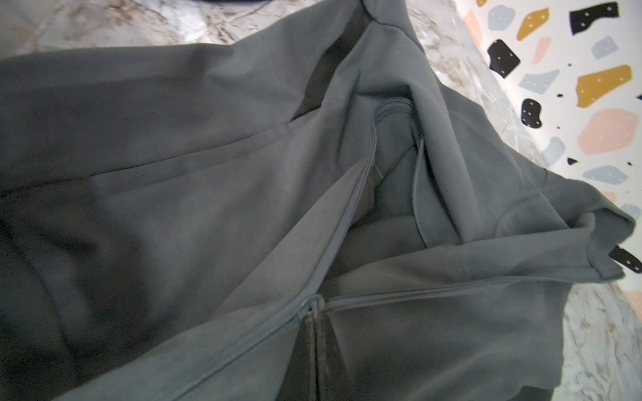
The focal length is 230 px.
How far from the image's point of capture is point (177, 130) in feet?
0.545

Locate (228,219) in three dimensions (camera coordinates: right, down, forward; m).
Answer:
(-0.063, 0.014, 0.160)

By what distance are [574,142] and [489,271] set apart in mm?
349

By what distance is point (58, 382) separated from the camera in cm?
11.3

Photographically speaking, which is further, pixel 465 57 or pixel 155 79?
pixel 465 57

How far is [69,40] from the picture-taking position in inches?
6.74

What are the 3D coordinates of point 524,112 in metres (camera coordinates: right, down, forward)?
(0.354, -0.137, 0.383)

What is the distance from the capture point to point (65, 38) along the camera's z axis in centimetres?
17.1

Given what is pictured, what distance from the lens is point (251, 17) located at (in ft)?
0.755

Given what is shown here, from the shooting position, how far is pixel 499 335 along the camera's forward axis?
16.7 centimetres

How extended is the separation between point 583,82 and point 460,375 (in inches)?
16.62

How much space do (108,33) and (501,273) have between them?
360mm

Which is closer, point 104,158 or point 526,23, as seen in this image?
point 104,158

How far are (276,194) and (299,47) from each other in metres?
0.128

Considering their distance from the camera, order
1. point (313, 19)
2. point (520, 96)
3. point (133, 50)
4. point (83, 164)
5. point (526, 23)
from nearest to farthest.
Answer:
point (83, 164) < point (133, 50) < point (313, 19) < point (526, 23) < point (520, 96)

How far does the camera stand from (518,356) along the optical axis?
0.172 metres

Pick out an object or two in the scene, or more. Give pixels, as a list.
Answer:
- zip slider (313, 302)

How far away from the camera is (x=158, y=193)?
0.496ft
